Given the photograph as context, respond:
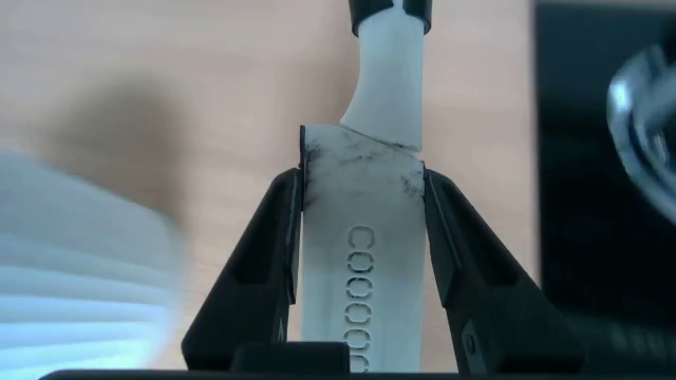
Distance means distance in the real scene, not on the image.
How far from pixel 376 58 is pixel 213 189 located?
0.890 feet

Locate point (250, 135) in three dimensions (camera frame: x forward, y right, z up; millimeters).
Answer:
(379, -94, 58)

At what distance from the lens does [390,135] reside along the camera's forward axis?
5.21 inches

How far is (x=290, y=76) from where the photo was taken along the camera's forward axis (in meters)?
0.41

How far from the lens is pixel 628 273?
29.0 centimetres

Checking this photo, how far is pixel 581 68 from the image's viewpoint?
377 mm

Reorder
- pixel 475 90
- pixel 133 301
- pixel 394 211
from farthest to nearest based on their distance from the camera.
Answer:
pixel 475 90, pixel 133 301, pixel 394 211

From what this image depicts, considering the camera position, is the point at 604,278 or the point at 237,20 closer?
the point at 604,278

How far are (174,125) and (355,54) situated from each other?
0.743 feet

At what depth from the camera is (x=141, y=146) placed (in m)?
0.39

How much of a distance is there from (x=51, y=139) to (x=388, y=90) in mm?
445

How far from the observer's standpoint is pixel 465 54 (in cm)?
40.2

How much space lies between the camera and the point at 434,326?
0.27 meters

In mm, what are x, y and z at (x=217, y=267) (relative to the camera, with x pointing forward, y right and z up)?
(325, -113, -75)

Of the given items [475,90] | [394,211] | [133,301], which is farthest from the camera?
[475,90]

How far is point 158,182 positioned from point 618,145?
46.6cm

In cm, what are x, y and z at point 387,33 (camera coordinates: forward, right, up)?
(13.1, 1.9, 5.9)

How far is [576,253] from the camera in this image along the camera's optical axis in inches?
11.81

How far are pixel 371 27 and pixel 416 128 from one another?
4.2cm

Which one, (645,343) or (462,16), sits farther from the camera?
(462,16)

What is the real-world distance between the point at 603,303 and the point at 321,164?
0.29 meters

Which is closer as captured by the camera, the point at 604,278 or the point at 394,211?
the point at 394,211

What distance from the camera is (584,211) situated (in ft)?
1.03
